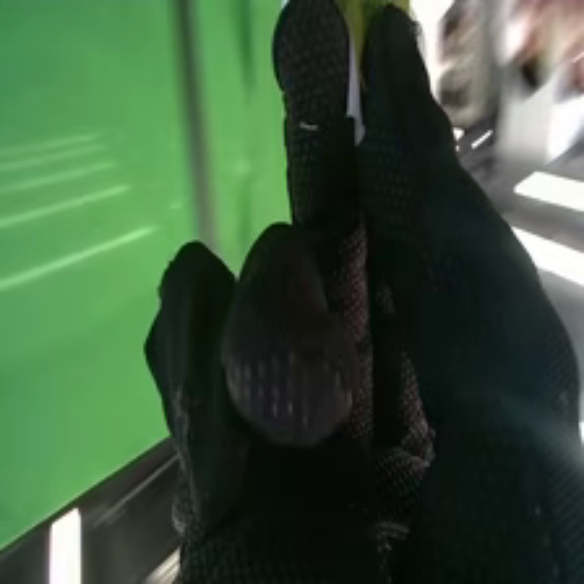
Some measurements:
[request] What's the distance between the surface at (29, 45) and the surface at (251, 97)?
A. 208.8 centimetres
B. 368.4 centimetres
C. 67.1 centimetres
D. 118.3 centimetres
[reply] C
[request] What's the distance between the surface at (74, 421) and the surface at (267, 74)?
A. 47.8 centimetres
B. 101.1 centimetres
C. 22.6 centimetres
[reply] B
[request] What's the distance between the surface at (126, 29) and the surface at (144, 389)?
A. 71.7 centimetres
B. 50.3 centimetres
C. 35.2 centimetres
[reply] A
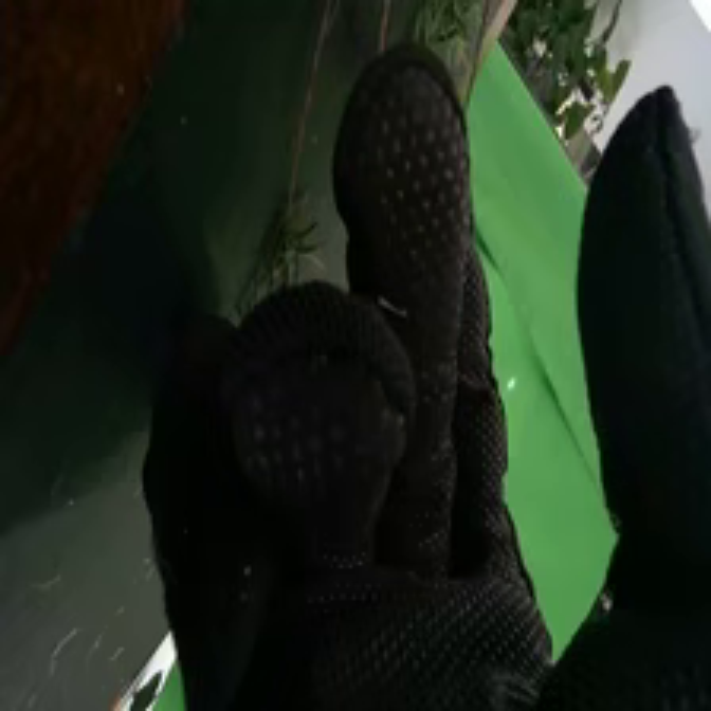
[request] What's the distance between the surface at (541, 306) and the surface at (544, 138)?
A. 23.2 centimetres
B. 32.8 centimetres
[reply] B
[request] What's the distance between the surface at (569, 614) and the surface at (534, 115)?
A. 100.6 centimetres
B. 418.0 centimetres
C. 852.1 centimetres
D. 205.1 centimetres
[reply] A
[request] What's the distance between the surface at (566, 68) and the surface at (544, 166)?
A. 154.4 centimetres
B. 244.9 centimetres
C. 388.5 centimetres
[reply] A
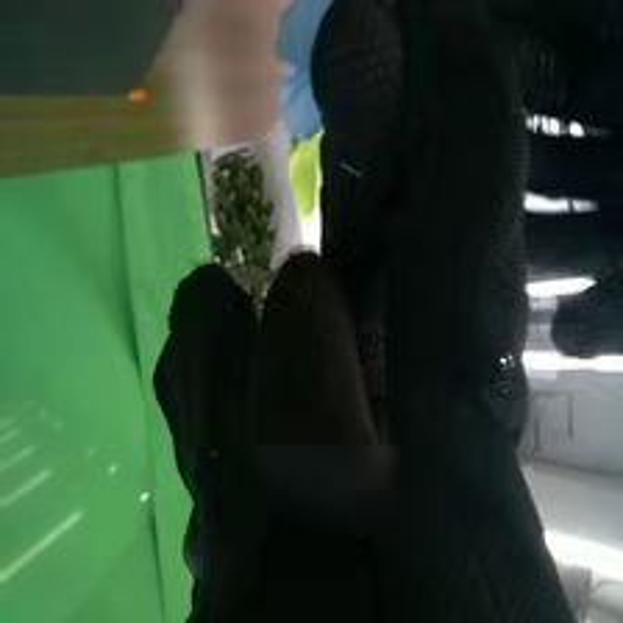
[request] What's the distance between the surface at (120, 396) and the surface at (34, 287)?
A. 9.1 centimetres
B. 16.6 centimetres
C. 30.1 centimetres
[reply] C
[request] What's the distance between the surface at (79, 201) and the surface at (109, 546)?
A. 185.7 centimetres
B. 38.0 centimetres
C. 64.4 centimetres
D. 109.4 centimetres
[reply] C
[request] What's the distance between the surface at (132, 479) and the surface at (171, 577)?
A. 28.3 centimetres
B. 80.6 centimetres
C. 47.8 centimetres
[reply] A
